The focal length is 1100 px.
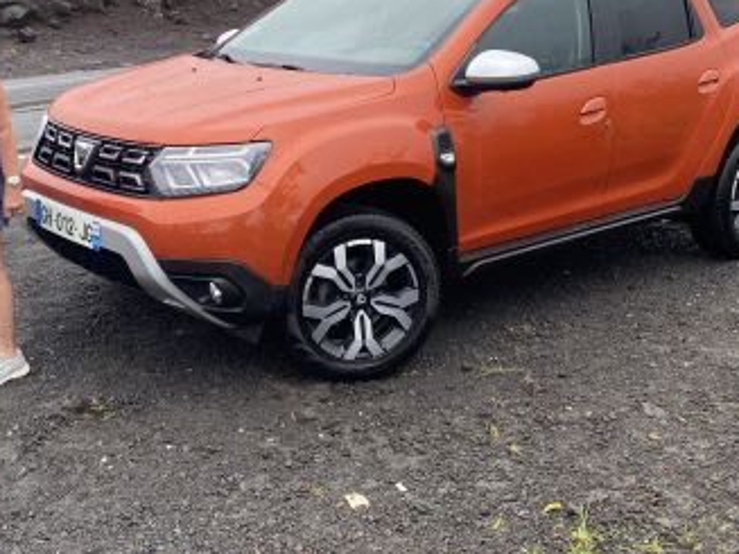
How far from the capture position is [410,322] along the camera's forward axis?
16.5 feet

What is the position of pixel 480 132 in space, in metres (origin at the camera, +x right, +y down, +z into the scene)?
(0.50, -0.67, 5.09)

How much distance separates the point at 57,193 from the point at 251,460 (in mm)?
1525

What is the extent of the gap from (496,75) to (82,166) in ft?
6.12

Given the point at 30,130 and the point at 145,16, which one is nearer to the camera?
the point at 30,130

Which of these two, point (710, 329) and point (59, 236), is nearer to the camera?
point (59, 236)

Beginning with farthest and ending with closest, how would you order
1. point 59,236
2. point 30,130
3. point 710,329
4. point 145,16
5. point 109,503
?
point 145,16
point 30,130
point 710,329
point 59,236
point 109,503

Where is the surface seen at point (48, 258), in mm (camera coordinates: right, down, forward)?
(-1984, -105, 6652)

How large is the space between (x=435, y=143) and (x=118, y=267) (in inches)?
58.9

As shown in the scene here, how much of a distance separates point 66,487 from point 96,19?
18.6m

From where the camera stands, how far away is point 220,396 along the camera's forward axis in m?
4.83

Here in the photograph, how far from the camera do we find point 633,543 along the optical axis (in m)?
3.89

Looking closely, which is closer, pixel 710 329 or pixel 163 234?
pixel 163 234

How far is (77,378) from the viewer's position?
495cm

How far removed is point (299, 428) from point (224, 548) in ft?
2.88

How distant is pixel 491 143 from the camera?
202 inches

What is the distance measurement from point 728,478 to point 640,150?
207 cm

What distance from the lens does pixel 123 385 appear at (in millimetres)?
4900

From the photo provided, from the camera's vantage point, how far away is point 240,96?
15.7 feet

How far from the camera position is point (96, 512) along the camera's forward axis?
12.9 feet

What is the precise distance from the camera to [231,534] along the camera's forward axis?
3847 millimetres

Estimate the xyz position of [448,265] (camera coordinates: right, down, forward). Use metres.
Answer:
(0.36, -0.06, 5.18)

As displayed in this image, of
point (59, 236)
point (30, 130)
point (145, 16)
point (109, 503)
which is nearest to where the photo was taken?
point (109, 503)
